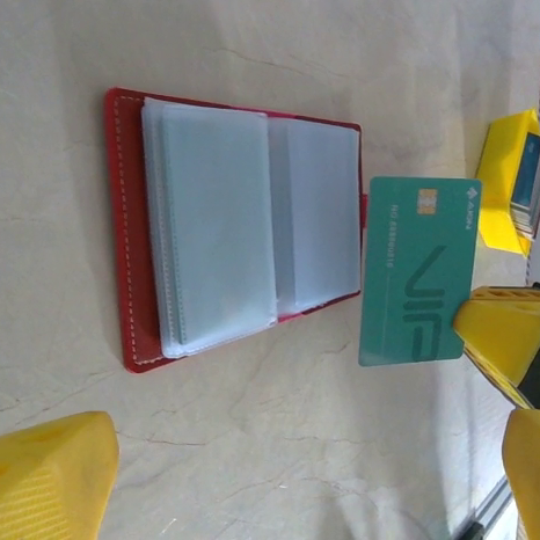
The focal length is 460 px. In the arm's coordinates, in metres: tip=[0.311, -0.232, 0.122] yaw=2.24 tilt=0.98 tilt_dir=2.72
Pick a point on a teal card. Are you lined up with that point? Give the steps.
Teal card: at (418, 271)
Spot straight below the gripper: (69, 358)
Offset right in the picture ≈ 0.120 m
Offset up in the picture ≈ 0.024 m
Picture right, in the arm's axes = (cos(yaw), sin(yaw)) = (cos(2.24), sin(2.24)) = (-0.620, 0.784)
Picture up, in the arm's axes = (-sin(yaw), cos(yaw)) = (-0.784, -0.620)
Move = offset right * picture right + offset up * picture up = 0.120 * (-0.620, 0.784) + 0.024 * (-0.784, -0.620) = (-0.093, 0.079) m
Target = tip + move = (0.311, -0.232) + (-0.093, 0.079) = (0.218, -0.153) m
Distance to move = sqrt((-0.093)^2 + 0.079^2) = 0.122 m
Lined up (within 0.02 m)? 0.122 >= 0.02, so no
